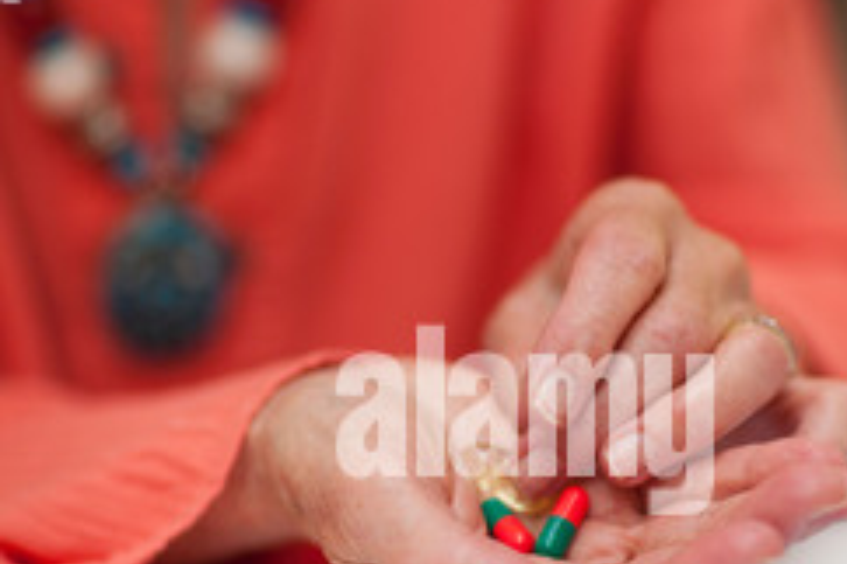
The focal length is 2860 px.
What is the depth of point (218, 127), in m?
0.923
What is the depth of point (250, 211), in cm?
93.5
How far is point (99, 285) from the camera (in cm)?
92.1
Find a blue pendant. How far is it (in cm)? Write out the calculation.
Location: (166, 282)
Edges: (155, 359), (180, 204)
Apparent size = √((180 - 155)² + (359 - 204)²) = 157 px
Real size ≈ 5.0 cm
Distance = focal length · real size / apparent size = 2860 · 5.0 / 157 = 91.1 cm
